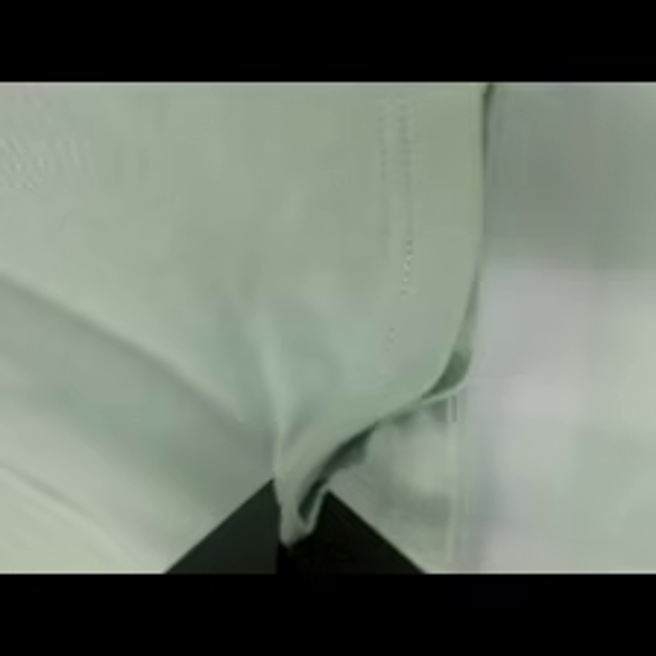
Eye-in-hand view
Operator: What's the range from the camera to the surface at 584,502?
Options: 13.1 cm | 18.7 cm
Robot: 18.7 cm
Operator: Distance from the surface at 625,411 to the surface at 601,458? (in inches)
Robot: 0.6 in.
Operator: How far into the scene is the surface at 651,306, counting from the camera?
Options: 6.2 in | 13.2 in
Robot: 6.2 in
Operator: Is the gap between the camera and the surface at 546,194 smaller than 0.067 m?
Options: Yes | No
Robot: No
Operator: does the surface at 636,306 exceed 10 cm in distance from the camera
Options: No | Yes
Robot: Yes
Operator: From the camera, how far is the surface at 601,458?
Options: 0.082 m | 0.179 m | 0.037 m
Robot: 0.179 m
